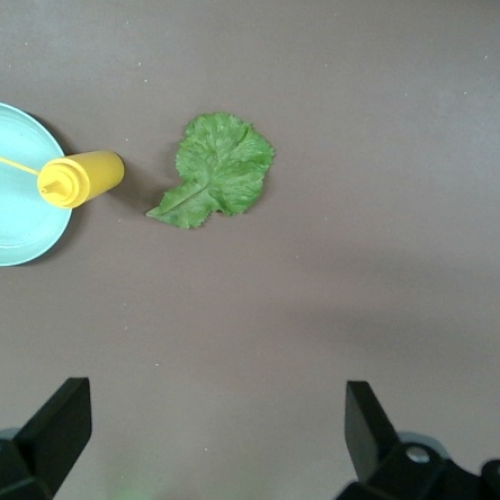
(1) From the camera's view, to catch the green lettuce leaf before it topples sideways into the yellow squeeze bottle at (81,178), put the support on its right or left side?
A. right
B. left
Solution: B. left
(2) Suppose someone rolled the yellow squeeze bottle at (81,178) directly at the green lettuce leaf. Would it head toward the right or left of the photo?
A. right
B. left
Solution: A. right
